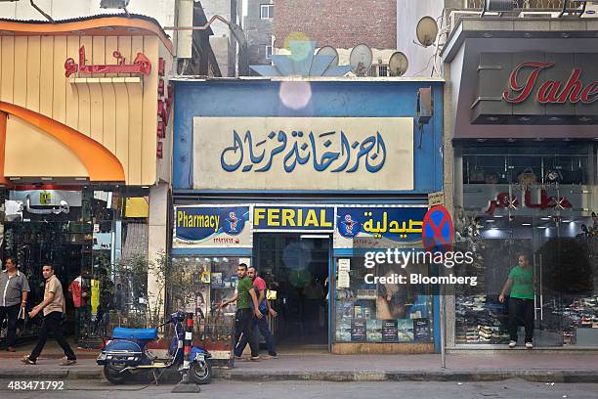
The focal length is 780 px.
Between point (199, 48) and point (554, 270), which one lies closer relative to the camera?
point (554, 270)

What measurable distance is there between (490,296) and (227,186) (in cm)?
589

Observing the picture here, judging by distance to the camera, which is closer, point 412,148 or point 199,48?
point 412,148

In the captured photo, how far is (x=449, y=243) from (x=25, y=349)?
360 inches

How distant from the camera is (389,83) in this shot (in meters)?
16.3

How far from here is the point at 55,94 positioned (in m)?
15.4

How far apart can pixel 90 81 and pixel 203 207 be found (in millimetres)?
3360

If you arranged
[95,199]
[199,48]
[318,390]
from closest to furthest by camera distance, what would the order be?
[318,390] < [95,199] < [199,48]

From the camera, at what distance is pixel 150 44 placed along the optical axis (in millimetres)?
15258

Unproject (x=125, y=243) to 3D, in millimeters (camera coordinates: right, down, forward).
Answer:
(-3590, 900, 16062)

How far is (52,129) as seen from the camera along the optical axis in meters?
15.4

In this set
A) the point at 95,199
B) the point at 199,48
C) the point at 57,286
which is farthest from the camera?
the point at 199,48

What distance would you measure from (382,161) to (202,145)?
3772 millimetres

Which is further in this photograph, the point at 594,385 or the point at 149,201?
the point at 149,201

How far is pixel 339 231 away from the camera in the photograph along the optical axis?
1584 centimetres

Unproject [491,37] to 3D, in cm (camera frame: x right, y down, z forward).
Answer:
(362, -303, 1455)

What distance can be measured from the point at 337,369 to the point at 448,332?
331 cm

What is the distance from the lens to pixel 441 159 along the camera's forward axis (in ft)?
52.8

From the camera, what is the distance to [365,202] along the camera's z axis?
16.0 m

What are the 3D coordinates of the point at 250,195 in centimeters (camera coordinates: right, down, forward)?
(-101, -9, 1616)

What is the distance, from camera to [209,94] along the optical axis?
16406 mm

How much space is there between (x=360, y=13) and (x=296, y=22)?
3.05 metres

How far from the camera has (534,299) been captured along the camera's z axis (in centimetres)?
1588
